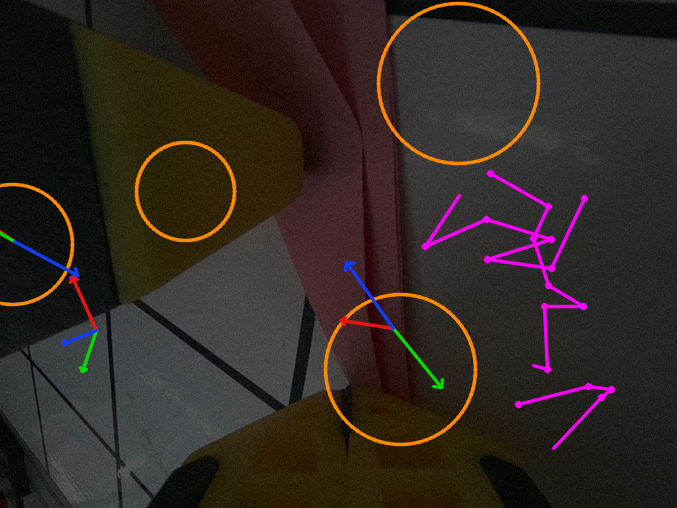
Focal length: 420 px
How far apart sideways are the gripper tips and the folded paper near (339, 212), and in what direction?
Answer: Left by 0.2cm
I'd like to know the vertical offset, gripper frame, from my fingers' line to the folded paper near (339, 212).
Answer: Up by 4.2cm
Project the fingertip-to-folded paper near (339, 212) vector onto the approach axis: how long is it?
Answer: 1.4cm
